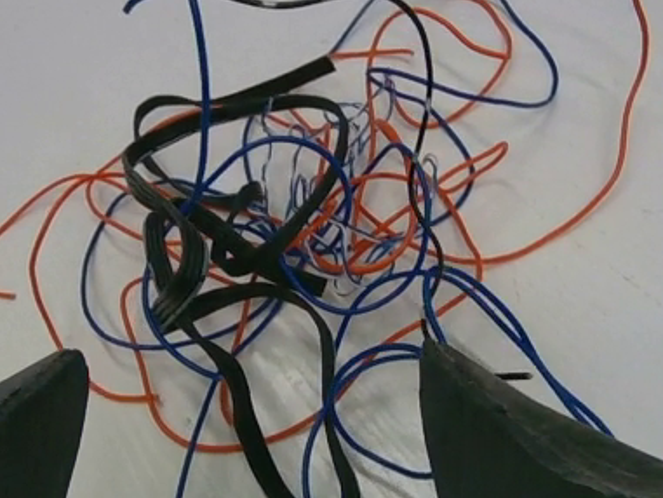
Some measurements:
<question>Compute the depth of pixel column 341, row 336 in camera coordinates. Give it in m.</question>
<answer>0.220 m</answer>
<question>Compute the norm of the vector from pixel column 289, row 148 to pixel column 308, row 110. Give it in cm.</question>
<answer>2.0 cm</answer>
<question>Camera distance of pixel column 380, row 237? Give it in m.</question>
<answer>0.239 m</answer>
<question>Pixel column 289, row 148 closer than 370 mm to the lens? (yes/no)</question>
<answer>Yes</answer>
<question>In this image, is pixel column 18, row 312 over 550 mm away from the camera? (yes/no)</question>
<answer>No</answer>
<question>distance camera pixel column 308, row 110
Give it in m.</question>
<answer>0.279 m</answer>
